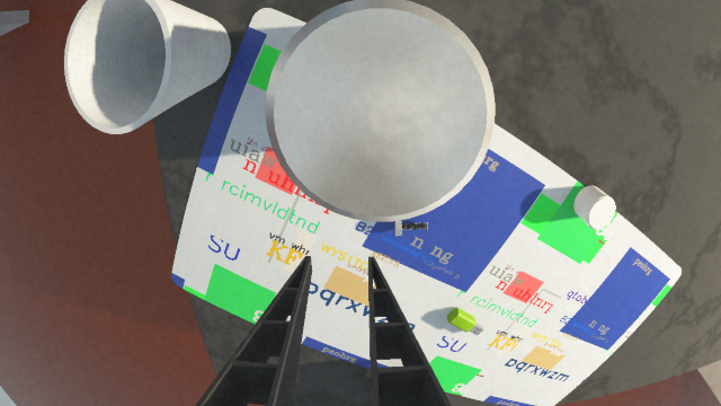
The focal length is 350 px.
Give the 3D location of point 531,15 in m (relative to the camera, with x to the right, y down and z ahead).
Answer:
(0.106, -0.116, 0.179)

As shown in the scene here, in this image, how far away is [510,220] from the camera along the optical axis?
23.6cm

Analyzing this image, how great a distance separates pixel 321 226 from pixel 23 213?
5.889 feet

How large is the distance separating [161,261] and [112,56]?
1.202m

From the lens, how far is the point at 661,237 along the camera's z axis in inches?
9.31

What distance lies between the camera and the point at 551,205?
229mm

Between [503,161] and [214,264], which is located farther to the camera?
[214,264]

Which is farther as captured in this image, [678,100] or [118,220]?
[118,220]

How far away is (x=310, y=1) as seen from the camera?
18.4 centimetres

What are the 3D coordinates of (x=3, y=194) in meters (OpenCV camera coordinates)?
(-1.743, -0.041, 1.081)

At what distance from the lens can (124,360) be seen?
4.765 feet

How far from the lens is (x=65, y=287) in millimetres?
1271

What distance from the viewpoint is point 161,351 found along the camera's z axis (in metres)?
1.372

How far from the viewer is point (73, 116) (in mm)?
926

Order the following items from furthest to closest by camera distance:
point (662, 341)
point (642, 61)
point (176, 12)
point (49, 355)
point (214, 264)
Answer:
point (49, 355), point (662, 341), point (214, 264), point (642, 61), point (176, 12)

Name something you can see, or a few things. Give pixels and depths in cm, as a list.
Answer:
- plug (464,321): 26.2 cm
- cylinder (594,206): 20.4 cm
- bolt (409,227): 23.3 cm
- cup (134,60): 16.4 cm
- can (380,109): 10.2 cm

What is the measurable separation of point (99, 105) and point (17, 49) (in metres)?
1.499

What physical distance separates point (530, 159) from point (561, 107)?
0.042 metres
